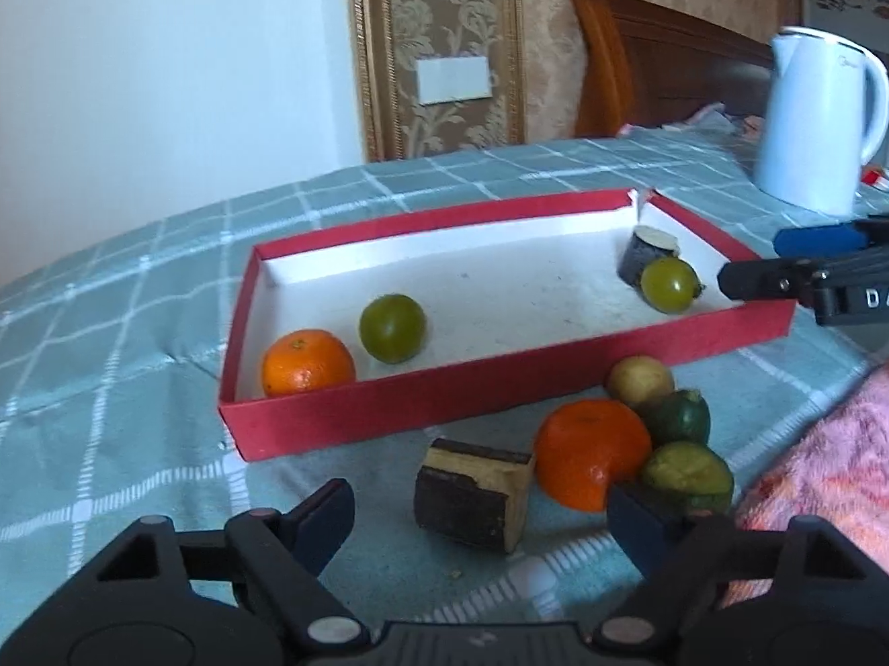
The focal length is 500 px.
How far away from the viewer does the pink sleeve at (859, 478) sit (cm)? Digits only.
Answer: 15.8
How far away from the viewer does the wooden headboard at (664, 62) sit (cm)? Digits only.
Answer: 119.4
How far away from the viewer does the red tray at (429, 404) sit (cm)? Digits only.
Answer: 20.9
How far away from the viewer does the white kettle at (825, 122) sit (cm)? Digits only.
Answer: 44.1
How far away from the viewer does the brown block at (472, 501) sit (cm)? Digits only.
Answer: 15.3
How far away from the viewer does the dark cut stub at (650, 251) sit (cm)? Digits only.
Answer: 30.0
